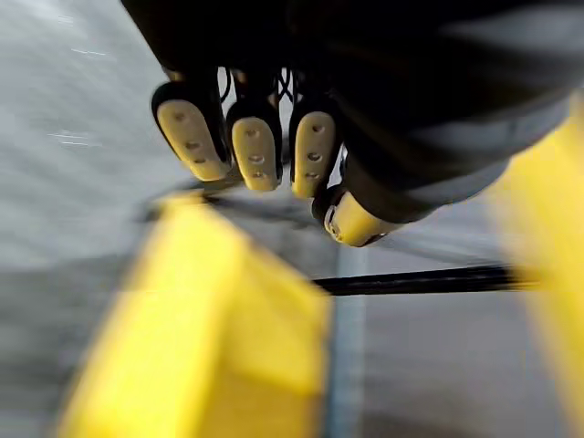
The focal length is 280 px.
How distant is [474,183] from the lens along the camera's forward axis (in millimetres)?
66

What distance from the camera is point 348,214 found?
0.326 feet

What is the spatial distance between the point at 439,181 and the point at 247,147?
6.4 centimetres

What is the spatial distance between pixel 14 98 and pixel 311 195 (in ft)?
2.373

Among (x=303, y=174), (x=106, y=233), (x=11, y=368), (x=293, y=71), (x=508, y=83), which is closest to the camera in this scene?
(x=508, y=83)

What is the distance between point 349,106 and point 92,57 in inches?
34.85

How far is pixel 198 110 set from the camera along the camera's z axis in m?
0.084

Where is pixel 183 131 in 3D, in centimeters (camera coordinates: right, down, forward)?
(-3.8, -3.1, 8.9)

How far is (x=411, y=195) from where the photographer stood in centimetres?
6.9

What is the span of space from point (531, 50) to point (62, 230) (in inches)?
27.73

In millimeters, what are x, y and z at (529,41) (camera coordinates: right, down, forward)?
(34, -27, 40)

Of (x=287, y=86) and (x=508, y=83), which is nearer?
(x=508, y=83)

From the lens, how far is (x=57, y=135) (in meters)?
0.567

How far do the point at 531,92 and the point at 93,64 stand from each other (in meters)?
0.903

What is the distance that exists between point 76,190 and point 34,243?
13.1 cm

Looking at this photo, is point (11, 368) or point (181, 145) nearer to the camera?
point (181, 145)

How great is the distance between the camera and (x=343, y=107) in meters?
0.063

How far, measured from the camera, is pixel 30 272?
0.486 meters

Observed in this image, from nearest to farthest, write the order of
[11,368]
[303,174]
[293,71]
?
[293,71], [303,174], [11,368]

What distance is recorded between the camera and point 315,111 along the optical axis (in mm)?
83

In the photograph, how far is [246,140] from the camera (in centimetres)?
9.7

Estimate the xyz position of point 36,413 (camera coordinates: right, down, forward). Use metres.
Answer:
(-0.444, 0.317, 0.451)

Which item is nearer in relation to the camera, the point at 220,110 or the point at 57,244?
the point at 220,110
